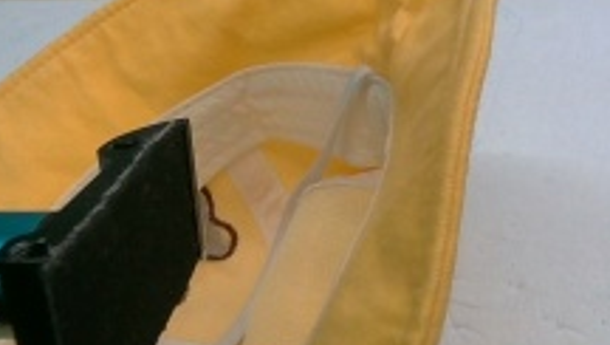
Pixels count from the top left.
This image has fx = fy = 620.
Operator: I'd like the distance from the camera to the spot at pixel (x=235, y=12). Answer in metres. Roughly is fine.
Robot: 0.20 m
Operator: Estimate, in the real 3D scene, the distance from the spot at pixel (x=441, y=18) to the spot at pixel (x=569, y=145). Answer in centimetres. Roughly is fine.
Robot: 15 cm
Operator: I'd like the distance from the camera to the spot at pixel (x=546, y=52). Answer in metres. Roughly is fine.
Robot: 0.32 m
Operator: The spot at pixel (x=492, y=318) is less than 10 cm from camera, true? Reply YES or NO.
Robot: NO
